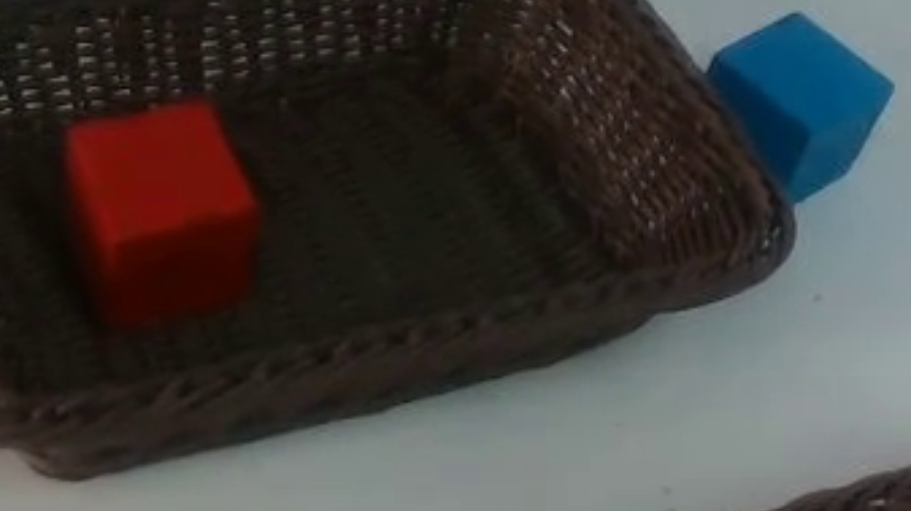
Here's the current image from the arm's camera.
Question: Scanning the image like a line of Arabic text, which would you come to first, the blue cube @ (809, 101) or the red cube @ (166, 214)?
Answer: the blue cube

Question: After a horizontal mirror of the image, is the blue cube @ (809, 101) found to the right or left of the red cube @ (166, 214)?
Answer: left

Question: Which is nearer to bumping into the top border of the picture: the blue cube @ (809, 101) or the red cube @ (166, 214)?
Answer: the blue cube

